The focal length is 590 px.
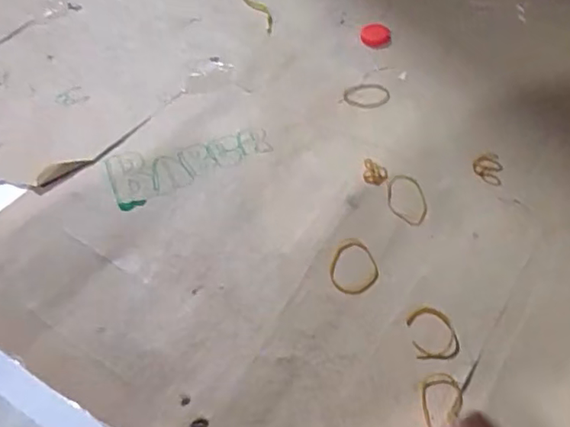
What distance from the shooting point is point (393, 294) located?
441mm

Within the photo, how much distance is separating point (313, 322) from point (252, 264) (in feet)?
0.24

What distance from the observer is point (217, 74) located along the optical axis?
627 millimetres

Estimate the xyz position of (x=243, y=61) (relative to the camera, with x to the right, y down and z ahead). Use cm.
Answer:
(-4.4, -16.3, 63.4)

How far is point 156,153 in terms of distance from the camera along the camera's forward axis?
0.55m

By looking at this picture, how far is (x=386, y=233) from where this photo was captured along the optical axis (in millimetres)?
480

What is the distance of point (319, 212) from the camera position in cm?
49.5

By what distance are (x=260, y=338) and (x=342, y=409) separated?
0.08 metres

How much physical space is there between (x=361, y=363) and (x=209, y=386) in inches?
4.14

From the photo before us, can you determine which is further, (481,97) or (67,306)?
(481,97)

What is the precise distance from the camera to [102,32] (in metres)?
0.71

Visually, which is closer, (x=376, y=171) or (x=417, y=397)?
(x=417, y=397)

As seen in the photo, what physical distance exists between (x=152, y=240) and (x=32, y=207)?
0.406 ft

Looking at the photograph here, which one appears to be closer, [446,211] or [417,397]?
[417,397]

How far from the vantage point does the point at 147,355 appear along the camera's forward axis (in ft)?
1.40

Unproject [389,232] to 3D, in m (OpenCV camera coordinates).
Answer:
(0.086, 0.016, 0.481)

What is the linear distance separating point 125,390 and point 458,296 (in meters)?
0.25

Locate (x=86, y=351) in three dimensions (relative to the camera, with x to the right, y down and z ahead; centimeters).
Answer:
(-14.3, 10.0, 43.3)

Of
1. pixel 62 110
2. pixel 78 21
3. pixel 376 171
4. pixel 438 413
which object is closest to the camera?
pixel 438 413

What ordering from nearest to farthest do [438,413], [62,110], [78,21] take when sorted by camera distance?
[438,413] → [62,110] → [78,21]

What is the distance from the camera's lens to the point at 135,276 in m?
0.47

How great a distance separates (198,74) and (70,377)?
1.119ft

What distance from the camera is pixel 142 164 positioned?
0.55 m
